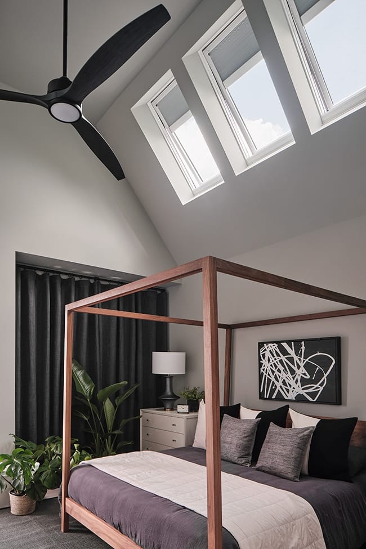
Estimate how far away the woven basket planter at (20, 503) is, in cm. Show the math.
Opposite edges: (9, 503), (36, 503)
Actual span: about 21.9 cm
Span in pixels = 36 - 9 = 27 px
Focal length: about 450 px
Distance = focal length * actual span / span in pixels = 450 * 21.9 / 27 = 365.0 cm
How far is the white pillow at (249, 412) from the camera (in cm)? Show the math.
Opposite edges: (240, 407), (260, 412)
Actual span: about 19.0 cm
Span in pixels = sqrt((260 - 240)^2 + (412 - 407)^2) = 21 px
Distance = focal length * actual span / span in pixels = 450 * 19.0 / 21 = 407.1 cm
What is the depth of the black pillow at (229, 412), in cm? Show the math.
Opposite edges: (220, 406), (220, 424)
Actual span: about 17.7 cm
Span in pixels = 424 - 406 = 18 px
Distance = focal length * actual span / span in pixels = 450 * 17.7 / 18 = 442.5 cm
